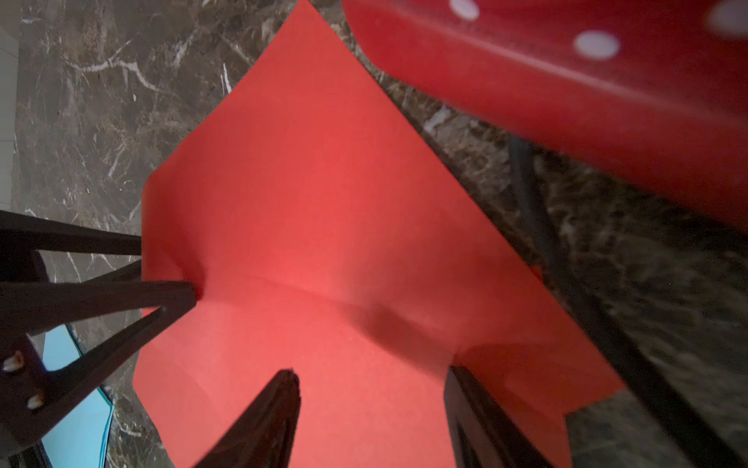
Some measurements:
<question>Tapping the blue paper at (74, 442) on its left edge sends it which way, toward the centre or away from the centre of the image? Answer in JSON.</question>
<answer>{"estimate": "toward the centre"}</answer>
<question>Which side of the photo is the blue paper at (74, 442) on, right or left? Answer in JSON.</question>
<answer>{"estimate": "left"}</answer>
